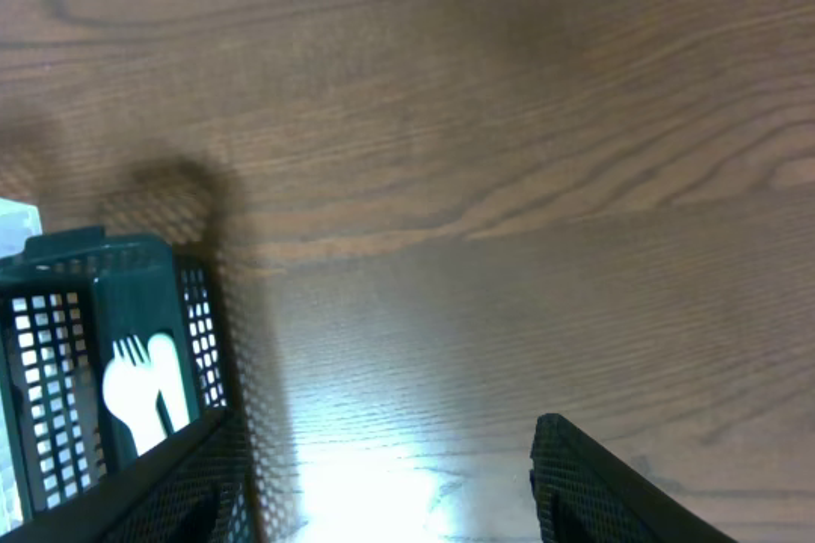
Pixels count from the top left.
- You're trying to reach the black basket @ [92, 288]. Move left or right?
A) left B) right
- A
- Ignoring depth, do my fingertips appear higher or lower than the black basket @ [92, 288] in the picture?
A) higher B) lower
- B
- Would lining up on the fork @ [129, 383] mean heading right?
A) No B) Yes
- A
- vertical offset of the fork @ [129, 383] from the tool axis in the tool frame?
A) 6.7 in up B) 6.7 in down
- B
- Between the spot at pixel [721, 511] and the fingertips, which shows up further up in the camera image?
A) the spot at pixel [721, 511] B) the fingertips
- B
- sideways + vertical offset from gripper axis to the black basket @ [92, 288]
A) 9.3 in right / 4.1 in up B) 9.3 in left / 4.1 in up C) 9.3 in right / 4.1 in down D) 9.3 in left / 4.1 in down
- D
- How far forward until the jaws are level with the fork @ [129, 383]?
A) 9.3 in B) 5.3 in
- A
